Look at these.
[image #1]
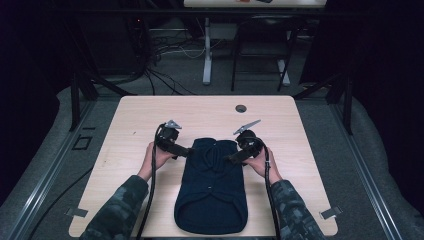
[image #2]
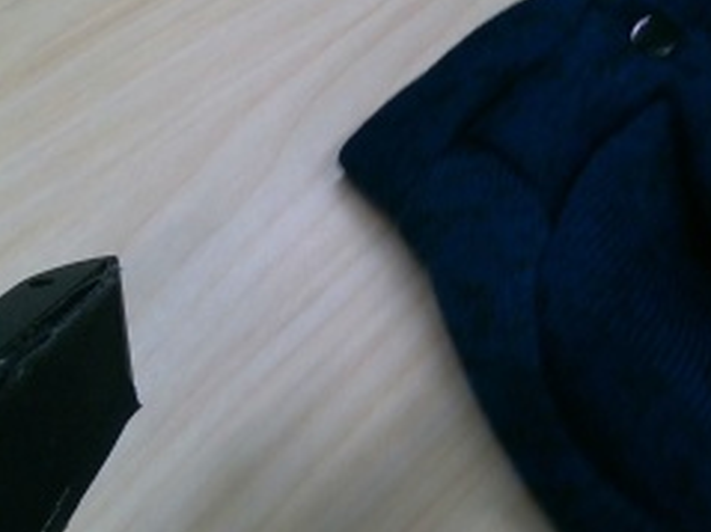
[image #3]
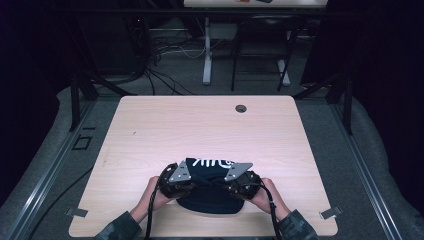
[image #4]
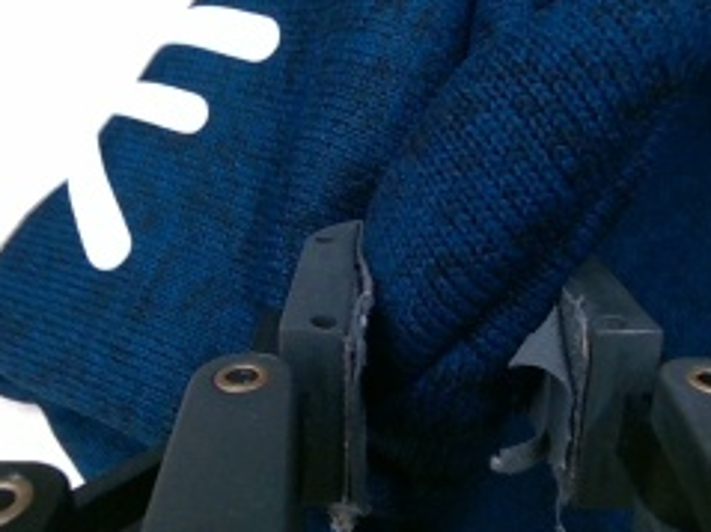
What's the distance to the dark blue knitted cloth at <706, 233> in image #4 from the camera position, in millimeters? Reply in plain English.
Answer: I'd say 144mm.
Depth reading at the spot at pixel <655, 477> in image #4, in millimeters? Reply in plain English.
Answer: It's about 68mm away.
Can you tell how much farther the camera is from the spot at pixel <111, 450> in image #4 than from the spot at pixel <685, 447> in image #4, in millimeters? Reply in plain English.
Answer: The gap is 74mm.
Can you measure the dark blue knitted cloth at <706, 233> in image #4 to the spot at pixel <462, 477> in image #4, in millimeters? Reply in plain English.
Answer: It comes to 88mm.
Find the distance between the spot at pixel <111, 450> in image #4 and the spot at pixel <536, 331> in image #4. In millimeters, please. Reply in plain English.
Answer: I get 93mm.
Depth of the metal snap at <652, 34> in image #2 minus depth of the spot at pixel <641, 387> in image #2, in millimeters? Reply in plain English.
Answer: By about 39mm.
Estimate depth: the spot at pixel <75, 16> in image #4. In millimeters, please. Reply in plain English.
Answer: Its depth is about 224mm.
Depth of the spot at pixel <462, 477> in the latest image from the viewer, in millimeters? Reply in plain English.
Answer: 98mm or so.
